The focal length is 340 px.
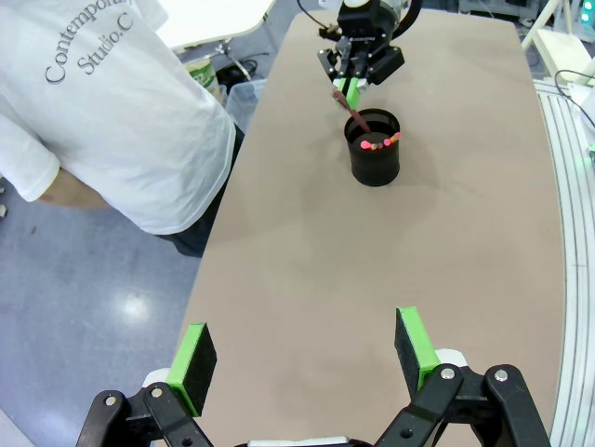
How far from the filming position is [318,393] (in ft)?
1.444

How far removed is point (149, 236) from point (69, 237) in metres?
0.809

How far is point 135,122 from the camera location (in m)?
0.550

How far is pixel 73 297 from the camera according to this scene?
181.1 centimetres

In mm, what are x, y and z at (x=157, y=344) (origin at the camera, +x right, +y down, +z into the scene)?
(-727, 578, 1553)

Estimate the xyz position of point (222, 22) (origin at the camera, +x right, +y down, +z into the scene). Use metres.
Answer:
(-0.242, -0.647, 0.897)

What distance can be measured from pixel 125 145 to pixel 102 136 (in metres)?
0.051

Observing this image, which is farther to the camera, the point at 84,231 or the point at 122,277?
the point at 84,231

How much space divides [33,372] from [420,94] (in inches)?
105.58

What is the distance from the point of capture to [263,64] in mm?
2196

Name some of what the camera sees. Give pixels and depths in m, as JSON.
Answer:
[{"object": "holder", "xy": [374, 148], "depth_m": 0.455}]

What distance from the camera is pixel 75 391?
5.082ft

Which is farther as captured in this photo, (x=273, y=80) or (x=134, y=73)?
(x=273, y=80)

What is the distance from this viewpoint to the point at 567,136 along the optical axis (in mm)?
627

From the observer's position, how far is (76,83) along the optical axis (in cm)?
43.2

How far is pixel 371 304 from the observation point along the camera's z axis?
0.474m

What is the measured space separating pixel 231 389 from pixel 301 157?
413 mm
